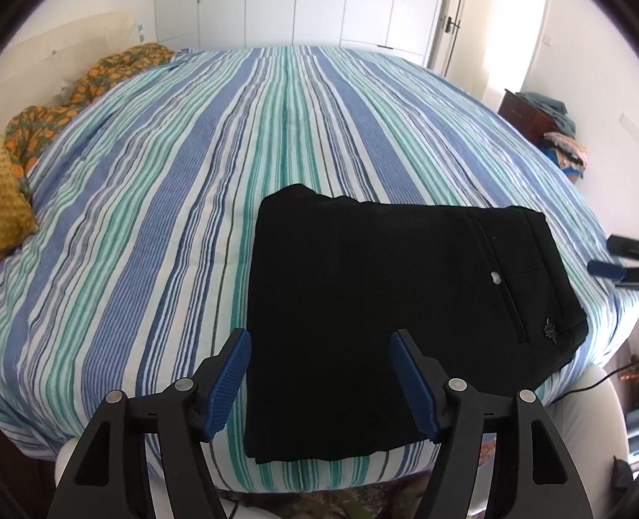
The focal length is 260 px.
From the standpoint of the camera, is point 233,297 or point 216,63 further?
point 216,63

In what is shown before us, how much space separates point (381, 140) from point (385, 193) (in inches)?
6.33

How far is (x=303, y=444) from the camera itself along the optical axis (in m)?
0.13

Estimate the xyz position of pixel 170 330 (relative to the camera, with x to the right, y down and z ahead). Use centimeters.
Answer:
(-12.3, 5.8, 18.2)

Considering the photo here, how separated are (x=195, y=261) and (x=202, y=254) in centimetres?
1.1

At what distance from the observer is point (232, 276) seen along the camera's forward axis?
23.1 centimetres

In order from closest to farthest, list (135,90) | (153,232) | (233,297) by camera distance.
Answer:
1. (233,297)
2. (153,232)
3. (135,90)

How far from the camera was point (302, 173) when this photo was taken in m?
0.35

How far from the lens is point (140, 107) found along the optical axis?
489 mm

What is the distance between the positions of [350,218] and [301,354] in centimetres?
13.5

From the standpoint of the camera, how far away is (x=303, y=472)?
0.438ft

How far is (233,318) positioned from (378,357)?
0.390 feet

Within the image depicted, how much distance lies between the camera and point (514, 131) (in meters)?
0.65

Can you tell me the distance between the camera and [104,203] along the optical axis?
28.4 cm

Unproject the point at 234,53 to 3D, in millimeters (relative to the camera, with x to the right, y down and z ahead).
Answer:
(-454, -1104, 994)

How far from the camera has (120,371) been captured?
14.3cm

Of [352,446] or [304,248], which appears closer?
[352,446]

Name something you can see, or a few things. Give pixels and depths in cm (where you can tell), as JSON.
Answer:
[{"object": "black pants", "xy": [364, 306], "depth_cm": 19.4}, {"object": "bed", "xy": [154, 197], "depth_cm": 29.5}, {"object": "dark cabinet", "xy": [531, 114]}]
